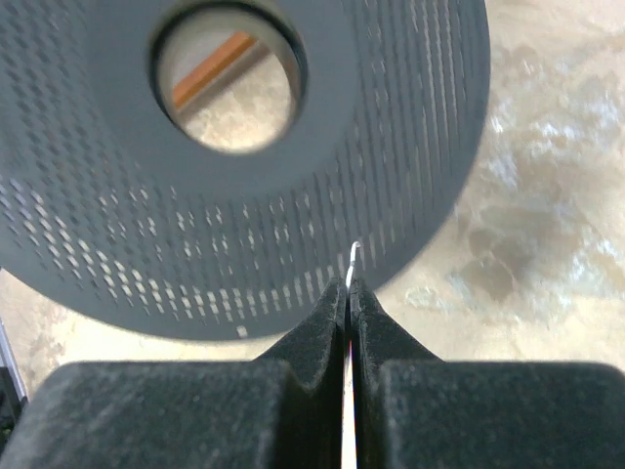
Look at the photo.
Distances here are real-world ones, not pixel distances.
Q1. Determine the distance from pixel (10, 357) to pixel (297, 249). Roughly is fine.
A1. 558 mm.

Q2. what is distance of pixel (401, 343) to the camera
Roughly is fine.
A2. 86 mm.

Q3. How far away does pixel (379, 124) sit from the point where this was shot? Roughly is fine.
A3. 157 mm.

Q4. Given pixel (463, 132) and pixel (432, 281), return the one farther from the camera.
A4. Pixel (432, 281).

Q5. Is pixel (234, 447) further away from the camera than pixel (297, 249)?
A5. No.

Q6. Distance from pixel (401, 343) to pixel (432, 281)? Roughly is fine.
A6. 169 mm.

